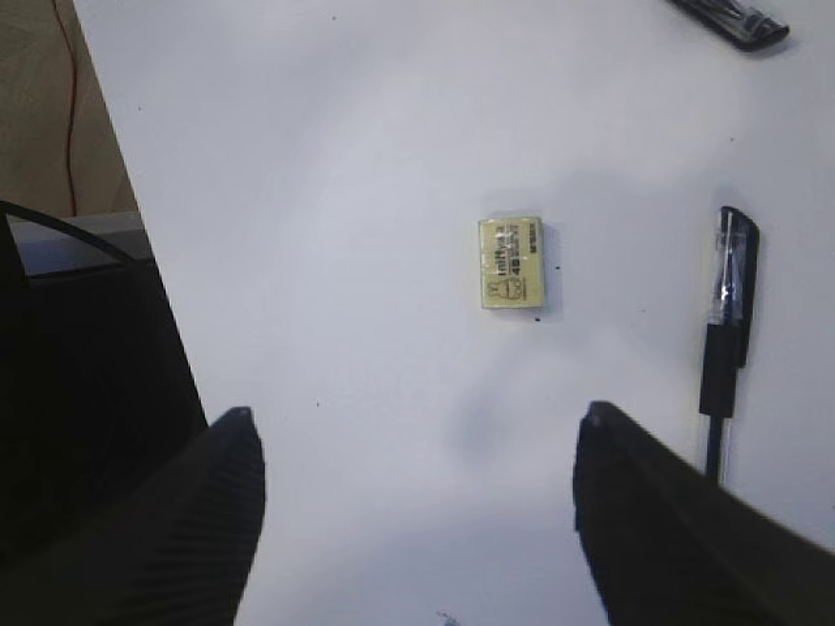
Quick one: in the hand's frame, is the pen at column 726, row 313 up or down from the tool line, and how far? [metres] You'd move 0.021 m down.
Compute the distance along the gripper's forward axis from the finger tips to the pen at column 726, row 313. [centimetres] Close to 8.5 cm.
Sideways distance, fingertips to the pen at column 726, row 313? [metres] It comes to 0.103 m right.
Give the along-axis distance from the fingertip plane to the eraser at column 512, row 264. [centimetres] 10.7 cm from the fingertips.
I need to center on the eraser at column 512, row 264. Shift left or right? It's right for the eraser at column 512, row 264.
